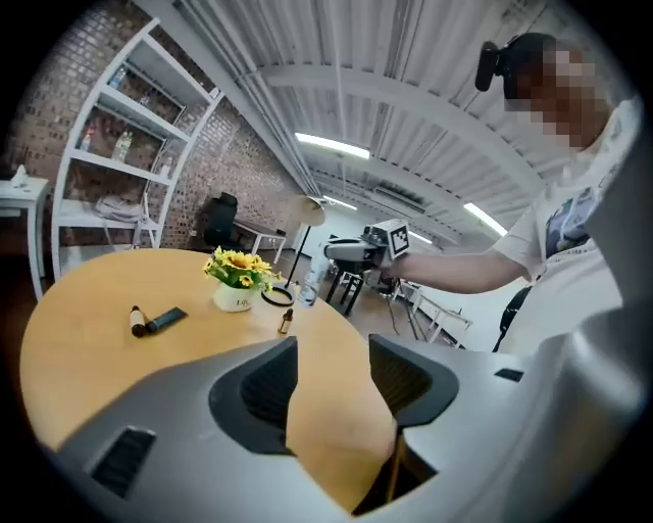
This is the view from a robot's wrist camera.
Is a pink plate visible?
No.
From the camera, how far is the spot at 388,205? Report lengths in centimeters.
391.2 cm.
Point to a tiny dark dropper bottle, then give the depth in centimeters. If it isn't there, say "unknown".
286,321, 41.9 cm
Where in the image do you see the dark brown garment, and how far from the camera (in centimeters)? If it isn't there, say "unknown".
unknown
